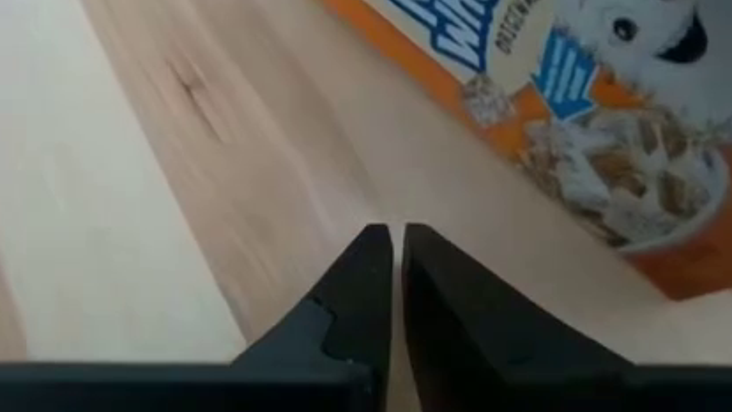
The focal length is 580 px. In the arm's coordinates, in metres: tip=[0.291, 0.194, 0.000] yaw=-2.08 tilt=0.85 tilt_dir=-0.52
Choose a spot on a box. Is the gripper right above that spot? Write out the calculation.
Box: pixel (570, 25)
Where the gripper would land: (394, 263)
Gap right in the image ≈ 0.024 m
Gap up in the image ≈ 0.023 m
Image right, in the arm's axes = (cos(yaw), sin(yaw)) = (cos(-2.08), sin(-2.08)) = (-0.487, -0.873)
Image up, in the arm's axes = (-sin(yaw), cos(yaw)) = (0.873, -0.487)
Move = gap right × image right + gap up × image up = 0.024 × (-0.487, -0.873) + 0.023 × (0.873, -0.487) = (0.008, -0.032) m
New position = tip + move = (0.291, 0.194) + (0.008, -0.032) = (0.299, 0.162) m
Distance to move = √(0.008² + (-0.032)²) = 0.033 m
Lined up (within 0.02 m)? 0.033 ≥ 0.02, so no
